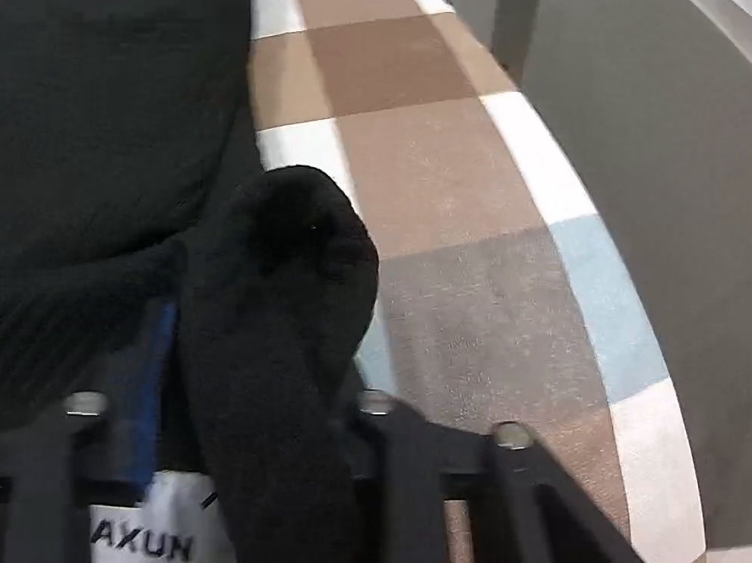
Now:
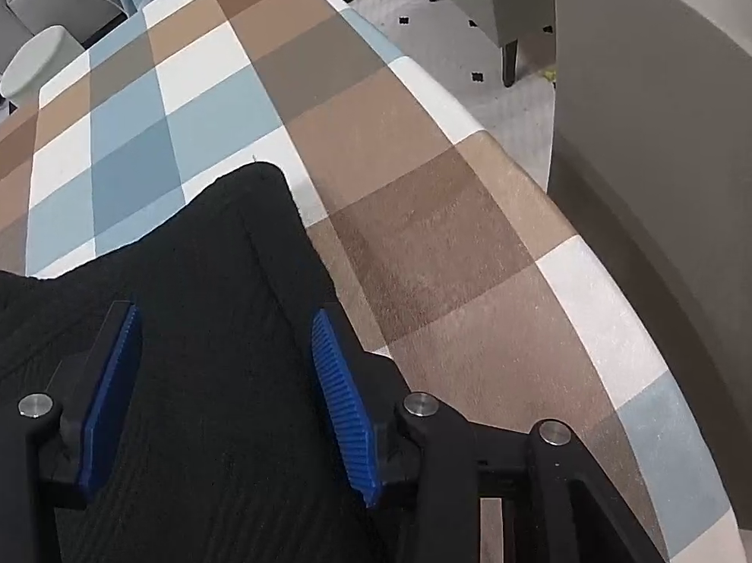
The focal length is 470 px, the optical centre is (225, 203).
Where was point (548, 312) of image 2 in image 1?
[480, 124]
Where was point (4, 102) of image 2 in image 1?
out of view
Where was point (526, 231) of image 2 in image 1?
[470, 71]
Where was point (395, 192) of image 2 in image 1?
[364, 24]
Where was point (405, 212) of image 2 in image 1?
[369, 37]
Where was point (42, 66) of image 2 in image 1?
out of view
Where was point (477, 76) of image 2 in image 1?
hidden
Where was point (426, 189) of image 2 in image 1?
[391, 28]
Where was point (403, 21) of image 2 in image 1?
hidden
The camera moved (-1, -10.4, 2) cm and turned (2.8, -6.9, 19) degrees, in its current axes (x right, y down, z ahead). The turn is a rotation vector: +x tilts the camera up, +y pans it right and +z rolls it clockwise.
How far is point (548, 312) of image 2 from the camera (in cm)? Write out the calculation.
In image 1: (480, 124)
Lens distortion: too large to triangulate
Estimated depth: about 14.5 cm
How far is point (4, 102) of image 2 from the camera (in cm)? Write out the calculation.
In image 1: out of view, so can't triangulate
Estimated depth: about 204.2 cm
